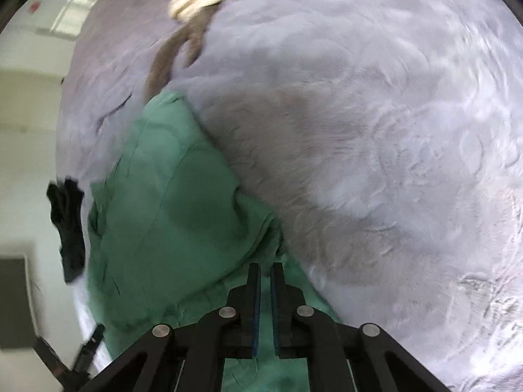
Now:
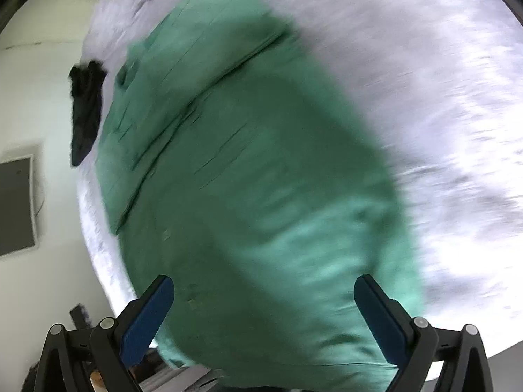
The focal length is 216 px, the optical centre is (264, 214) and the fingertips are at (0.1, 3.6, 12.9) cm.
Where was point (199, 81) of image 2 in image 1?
[172, 290]
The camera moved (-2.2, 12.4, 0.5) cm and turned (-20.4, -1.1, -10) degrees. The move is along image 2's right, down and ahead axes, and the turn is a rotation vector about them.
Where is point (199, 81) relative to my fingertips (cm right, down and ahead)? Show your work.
In image 1: (172, 290)
Lens distortion: too large to triangulate
Depth ~ 19.2 cm
Right of the camera ~ -7.0 cm
Down from the camera ~ -14.2 cm
From the fingertips = (right, down, depth) - fingertips = (-7.0, -14.2, 19.2) - (0.1, 3.6, 12.9) = (-7.1, -17.8, 6.3) cm
If I closed now, would that point be between the fingertips? no
